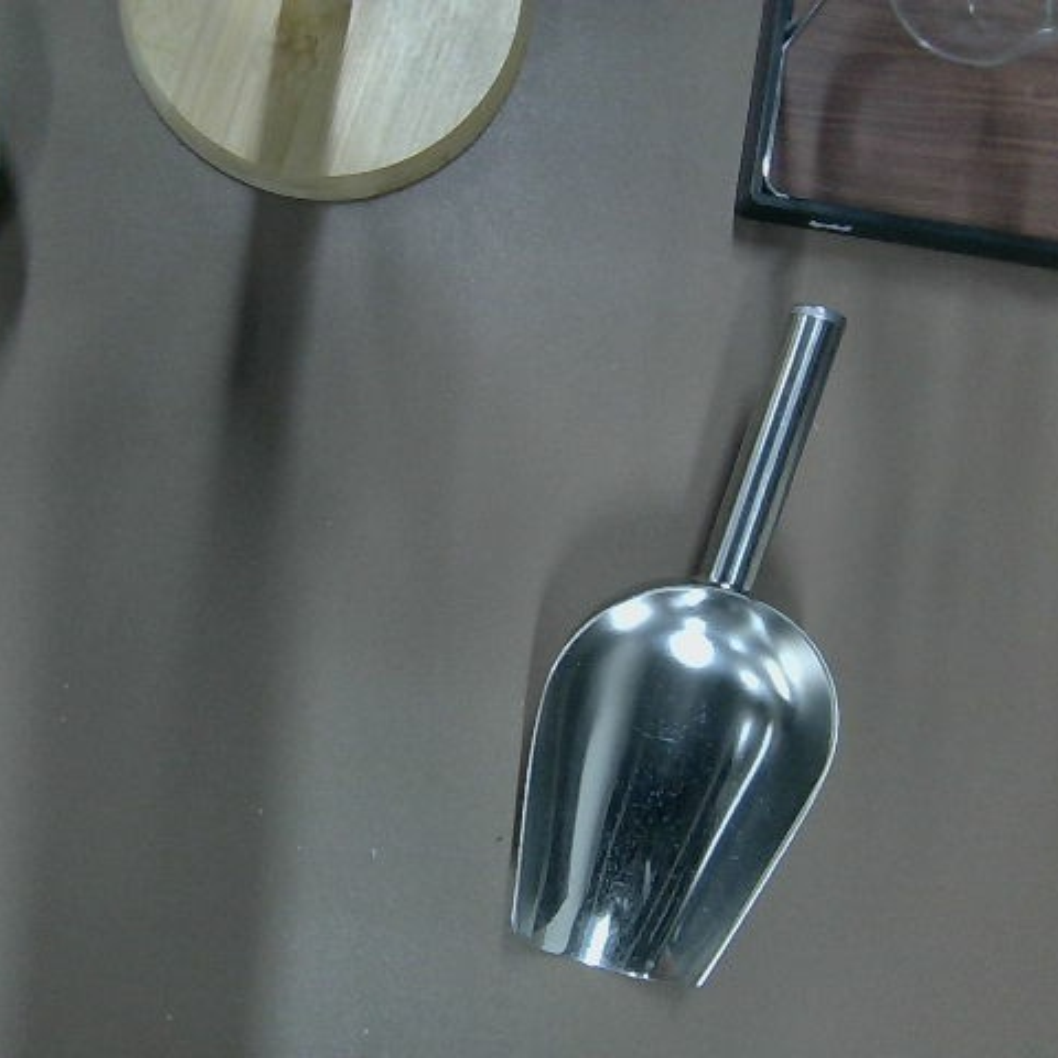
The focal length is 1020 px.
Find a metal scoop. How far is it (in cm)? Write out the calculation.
Pixel: (682, 805)
Opposite edges: (628, 596), (839, 720)
Size in the image = sqrt((839 - 628)^2 + (720 - 596)^2) = 245 px
True size: about 8.0 cm
Depth = focal length * true size / size in the image = 1020 * 8.0 / 245 = 33.3 cm
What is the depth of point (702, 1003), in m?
0.370
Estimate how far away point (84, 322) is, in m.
0.370
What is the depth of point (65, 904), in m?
0.364
